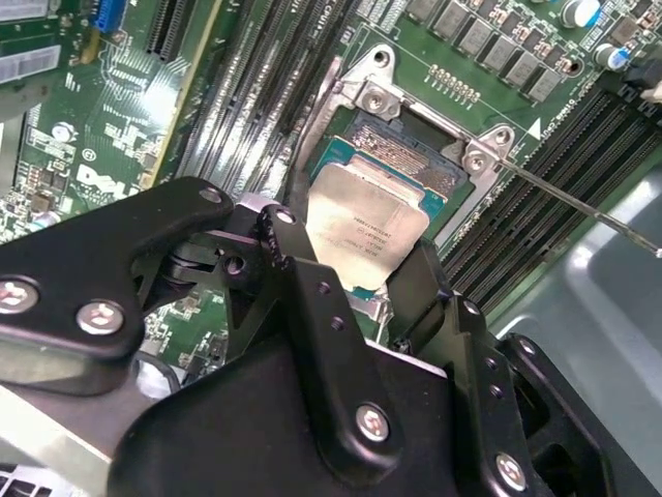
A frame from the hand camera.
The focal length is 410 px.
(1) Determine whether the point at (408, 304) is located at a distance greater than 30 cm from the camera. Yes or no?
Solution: no
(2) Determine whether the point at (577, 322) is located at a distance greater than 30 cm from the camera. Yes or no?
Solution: no
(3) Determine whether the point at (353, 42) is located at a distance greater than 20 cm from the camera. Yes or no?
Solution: no
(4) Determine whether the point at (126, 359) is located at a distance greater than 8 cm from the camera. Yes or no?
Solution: no
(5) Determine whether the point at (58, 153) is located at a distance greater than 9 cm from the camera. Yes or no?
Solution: yes
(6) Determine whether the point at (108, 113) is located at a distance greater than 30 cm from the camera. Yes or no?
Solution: no
